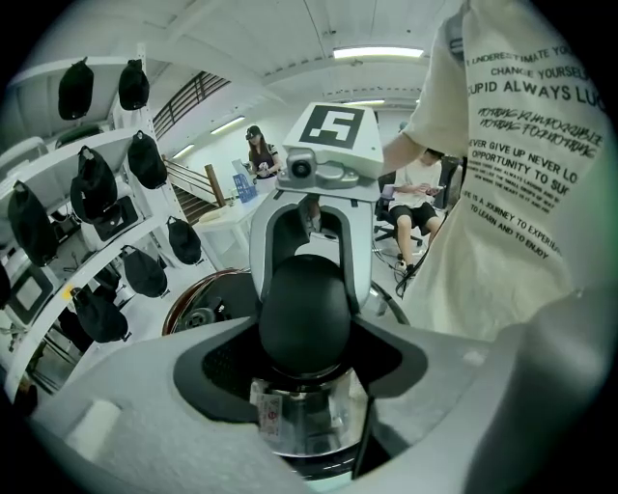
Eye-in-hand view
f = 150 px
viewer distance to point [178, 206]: 0.58 m.
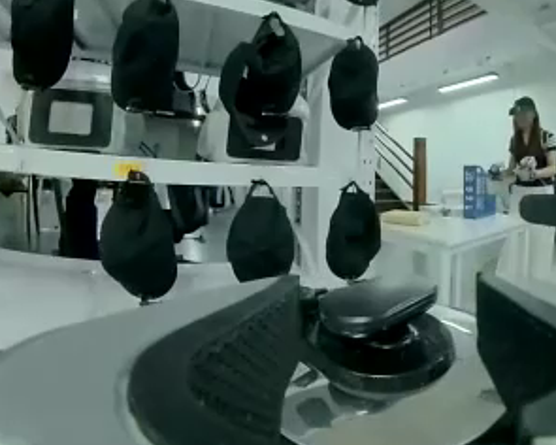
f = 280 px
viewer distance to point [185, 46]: 0.91 m.
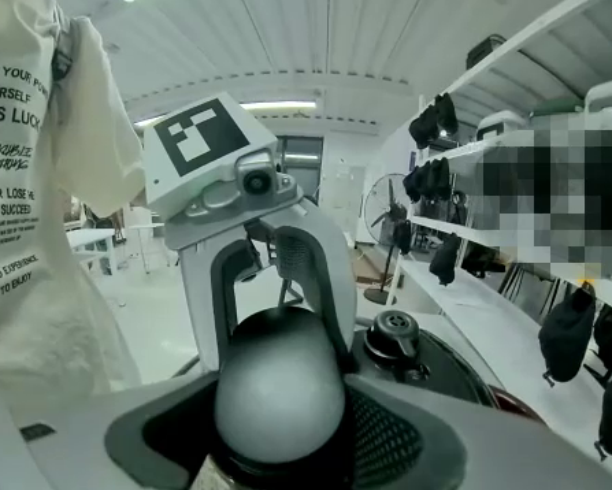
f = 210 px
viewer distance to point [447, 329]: 1.54 m.
